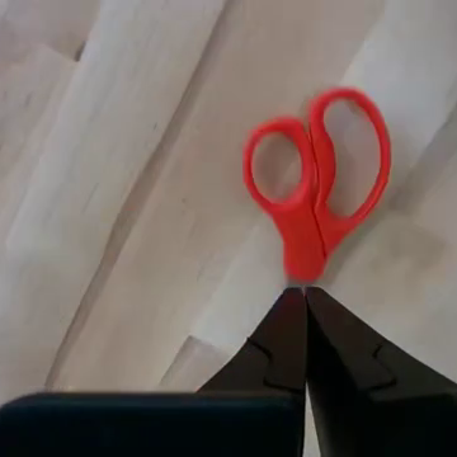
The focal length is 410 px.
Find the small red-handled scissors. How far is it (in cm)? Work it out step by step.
Position in the image: (311, 227)
Edge pixels: (265, 211), (390, 154)
Apparent size = √((390 - 265)² + (211 - 154)²) = 137 px
Actual size ≈ 5.5 cm
Distance from the camera = focal length · actual size / apparent size = 410 · 5.5 / 137 = 16.5 cm
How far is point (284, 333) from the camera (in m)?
0.078
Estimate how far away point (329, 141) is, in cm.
16.0
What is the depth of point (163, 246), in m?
0.174
